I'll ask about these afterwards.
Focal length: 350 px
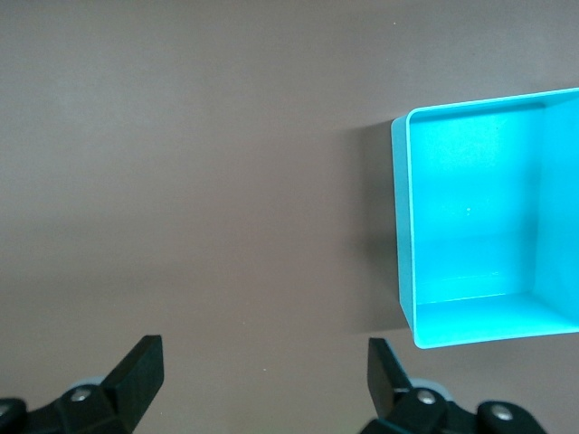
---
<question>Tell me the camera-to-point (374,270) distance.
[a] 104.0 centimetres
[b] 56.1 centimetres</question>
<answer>[b]</answer>
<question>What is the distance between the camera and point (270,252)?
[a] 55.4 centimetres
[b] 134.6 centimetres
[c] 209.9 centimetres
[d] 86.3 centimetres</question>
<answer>[a]</answer>
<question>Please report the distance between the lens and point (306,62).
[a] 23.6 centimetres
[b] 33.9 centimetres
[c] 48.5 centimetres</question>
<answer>[c]</answer>
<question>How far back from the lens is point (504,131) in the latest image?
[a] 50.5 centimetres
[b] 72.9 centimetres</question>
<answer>[a]</answer>
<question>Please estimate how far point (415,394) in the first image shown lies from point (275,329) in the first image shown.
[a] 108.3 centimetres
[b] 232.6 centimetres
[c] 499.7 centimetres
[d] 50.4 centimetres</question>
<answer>[d]</answer>
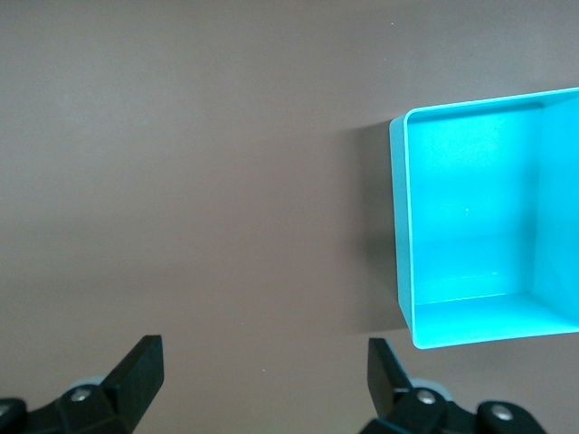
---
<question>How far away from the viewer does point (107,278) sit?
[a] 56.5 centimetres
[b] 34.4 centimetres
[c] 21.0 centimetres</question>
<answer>[a]</answer>
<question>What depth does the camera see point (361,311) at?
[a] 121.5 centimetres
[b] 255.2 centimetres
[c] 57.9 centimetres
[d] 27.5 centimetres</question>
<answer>[c]</answer>
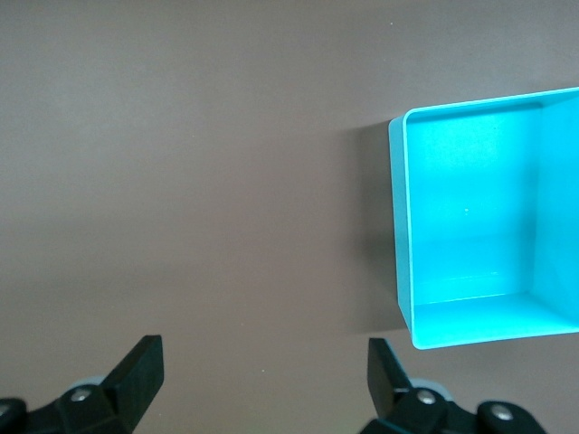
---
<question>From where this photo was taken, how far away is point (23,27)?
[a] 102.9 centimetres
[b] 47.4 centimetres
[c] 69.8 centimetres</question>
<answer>[b]</answer>
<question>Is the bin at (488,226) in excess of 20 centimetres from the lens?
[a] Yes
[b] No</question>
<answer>[a]</answer>
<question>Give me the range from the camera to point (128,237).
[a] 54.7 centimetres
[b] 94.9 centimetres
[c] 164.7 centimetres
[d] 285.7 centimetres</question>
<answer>[a]</answer>
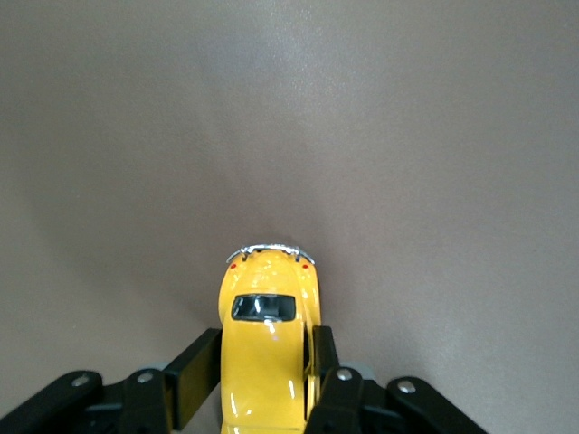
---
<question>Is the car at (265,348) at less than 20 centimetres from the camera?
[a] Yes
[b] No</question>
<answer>[a]</answer>
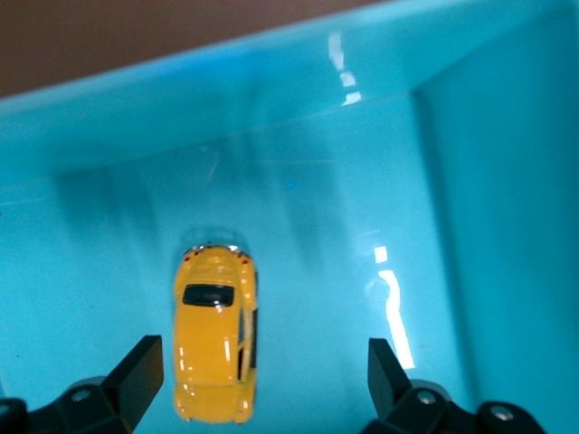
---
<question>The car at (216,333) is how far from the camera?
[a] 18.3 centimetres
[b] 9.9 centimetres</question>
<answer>[a]</answer>
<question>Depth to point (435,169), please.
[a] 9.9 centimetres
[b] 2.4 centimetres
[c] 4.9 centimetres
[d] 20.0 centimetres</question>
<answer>[d]</answer>
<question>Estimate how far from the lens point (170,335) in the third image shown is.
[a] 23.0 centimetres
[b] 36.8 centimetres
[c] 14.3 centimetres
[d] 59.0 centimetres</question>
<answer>[d]</answer>
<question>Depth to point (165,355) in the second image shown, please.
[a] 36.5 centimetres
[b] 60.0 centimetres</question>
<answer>[b]</answer>
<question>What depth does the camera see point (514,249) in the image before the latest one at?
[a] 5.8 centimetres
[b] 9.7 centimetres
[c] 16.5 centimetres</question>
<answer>[c]</answer>
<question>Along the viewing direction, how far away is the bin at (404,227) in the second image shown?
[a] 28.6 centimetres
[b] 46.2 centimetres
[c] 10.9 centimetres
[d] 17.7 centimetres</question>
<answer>[b]</answer>
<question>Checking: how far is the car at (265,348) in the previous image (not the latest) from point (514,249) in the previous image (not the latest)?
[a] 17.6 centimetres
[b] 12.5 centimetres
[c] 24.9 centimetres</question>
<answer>[b]</answer>
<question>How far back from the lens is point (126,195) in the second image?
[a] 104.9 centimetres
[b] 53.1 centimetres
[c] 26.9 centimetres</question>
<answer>[b]</answer>
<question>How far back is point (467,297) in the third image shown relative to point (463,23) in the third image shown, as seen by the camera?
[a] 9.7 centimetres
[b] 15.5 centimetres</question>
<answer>[a]</answer>
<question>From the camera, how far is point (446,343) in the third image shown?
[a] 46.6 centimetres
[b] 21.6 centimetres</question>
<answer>[a]</answer>
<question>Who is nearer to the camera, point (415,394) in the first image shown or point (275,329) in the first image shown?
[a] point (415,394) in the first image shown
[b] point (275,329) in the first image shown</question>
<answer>[a]</answer>
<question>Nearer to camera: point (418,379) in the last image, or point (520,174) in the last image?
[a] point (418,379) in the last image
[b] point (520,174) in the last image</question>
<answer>[b]</answer>
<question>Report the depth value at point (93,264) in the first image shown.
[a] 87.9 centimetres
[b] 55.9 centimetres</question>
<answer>[b]</answer>
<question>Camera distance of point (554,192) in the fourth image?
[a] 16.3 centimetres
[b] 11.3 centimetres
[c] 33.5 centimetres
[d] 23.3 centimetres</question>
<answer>[a]</answer>
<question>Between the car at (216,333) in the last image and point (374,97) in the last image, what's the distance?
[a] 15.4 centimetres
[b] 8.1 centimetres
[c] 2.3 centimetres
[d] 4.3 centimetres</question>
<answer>[a]</answer>
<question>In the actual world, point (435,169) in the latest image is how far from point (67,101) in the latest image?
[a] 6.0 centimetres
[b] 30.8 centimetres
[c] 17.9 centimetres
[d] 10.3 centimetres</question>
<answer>[c]</answer>
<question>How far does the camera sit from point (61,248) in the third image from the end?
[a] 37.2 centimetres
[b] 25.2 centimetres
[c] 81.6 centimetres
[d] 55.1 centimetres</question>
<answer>[d]</answer>
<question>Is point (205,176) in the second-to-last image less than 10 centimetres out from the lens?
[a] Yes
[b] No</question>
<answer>[b]</answer>
